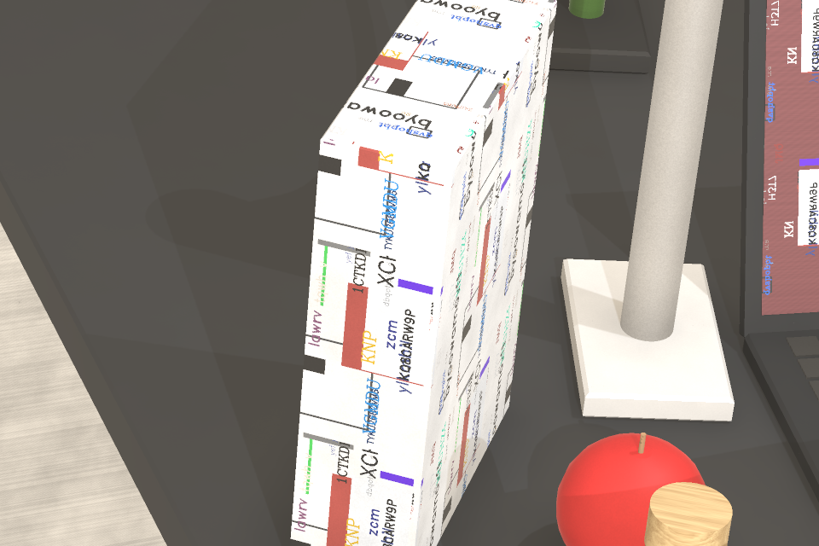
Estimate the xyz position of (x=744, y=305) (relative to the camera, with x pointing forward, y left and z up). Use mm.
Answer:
(1651, -171, -17)

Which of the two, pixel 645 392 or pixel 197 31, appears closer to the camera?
pixel 645 392

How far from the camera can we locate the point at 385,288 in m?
1.389

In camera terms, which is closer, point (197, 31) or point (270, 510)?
point (270, 510)

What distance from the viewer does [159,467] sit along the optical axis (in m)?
1.541

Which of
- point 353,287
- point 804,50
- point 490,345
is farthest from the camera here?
point 804,50

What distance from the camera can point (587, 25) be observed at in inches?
74.98

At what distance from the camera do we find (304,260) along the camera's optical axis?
5.575 feet

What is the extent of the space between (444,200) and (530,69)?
0.122 meters

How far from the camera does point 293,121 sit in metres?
1.816

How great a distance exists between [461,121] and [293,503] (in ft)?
0.671

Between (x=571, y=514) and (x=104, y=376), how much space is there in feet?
0.874

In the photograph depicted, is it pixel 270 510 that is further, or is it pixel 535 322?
pixel 535 322

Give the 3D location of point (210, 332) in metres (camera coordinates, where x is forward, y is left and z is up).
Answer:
(1.638, 0.101, -0.030)

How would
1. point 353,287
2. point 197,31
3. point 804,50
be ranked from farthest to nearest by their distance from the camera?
1. point 197,31
2. point 804,50
3. point 353,287

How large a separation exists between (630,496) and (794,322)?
9.32 inches

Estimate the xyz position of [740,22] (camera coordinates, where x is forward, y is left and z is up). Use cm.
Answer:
(195.3, -20.0, 15.1)

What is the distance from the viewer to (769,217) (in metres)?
1.643

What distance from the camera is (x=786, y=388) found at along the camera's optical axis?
1.616m

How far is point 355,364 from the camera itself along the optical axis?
1.415 m

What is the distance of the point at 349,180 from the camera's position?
136.6 cm

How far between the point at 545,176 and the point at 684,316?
16.5cm

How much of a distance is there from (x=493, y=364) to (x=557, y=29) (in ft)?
1.339
